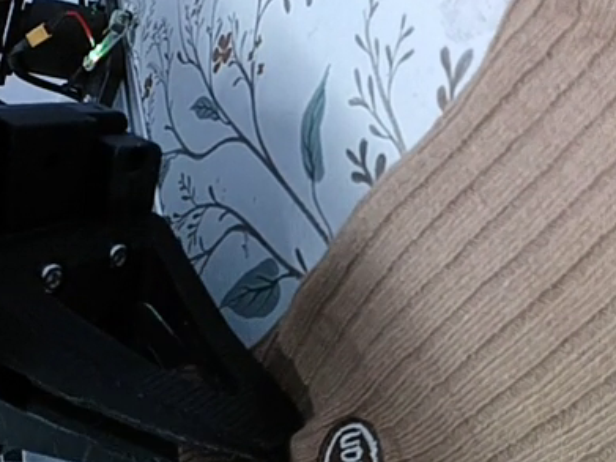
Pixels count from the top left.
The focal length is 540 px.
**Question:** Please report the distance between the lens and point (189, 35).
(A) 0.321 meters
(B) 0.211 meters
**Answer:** B

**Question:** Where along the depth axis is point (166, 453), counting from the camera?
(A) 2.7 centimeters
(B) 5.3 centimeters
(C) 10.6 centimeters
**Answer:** C

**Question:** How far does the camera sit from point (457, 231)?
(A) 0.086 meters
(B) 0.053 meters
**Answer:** A

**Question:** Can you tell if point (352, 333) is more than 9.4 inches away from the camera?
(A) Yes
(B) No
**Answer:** B

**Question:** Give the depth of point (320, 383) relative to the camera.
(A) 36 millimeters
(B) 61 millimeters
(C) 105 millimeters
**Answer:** C

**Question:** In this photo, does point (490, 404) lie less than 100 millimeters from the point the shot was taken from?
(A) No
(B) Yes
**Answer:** B

